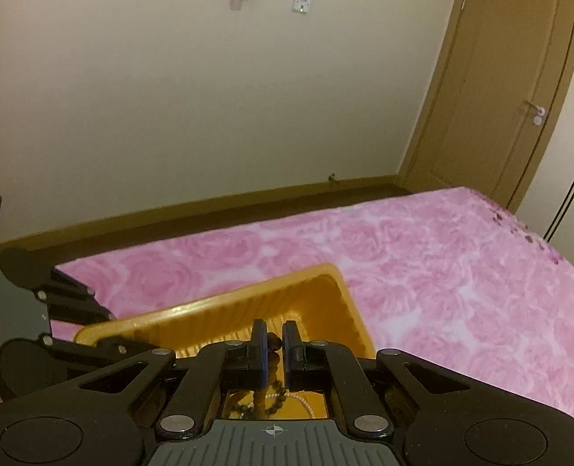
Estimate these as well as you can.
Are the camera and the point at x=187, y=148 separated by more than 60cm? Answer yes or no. yes
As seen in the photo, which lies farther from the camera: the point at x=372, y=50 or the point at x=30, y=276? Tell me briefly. That would be the point at x=372, y=50.
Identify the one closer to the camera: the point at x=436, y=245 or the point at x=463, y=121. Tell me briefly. The point at x=436, y=245, it seems.
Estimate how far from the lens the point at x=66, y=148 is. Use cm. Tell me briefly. The camera is 97.6cm from the point at x=66, y=148.
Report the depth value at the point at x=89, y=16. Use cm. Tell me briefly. Approximately 75.3cm.
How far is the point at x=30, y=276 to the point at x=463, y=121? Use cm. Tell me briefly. The distance is about 225.6cm.
